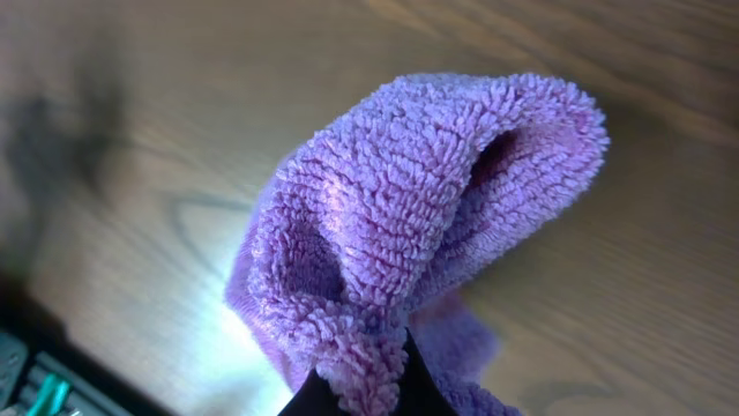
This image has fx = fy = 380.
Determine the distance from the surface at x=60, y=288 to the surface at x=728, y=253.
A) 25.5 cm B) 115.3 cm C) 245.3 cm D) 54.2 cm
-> D) 54.2 cm
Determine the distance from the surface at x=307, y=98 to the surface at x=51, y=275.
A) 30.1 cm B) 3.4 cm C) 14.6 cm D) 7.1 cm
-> A) 30.1 cm
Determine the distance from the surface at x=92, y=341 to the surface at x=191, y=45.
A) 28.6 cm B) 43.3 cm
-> A) 28.6 cm
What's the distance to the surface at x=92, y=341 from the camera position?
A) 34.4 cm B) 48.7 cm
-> A) 34.4 cm
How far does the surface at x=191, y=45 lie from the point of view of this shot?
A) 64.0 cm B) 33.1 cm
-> B) 33.1 cm
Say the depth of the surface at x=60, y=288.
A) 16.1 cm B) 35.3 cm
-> B) 35.3 cm
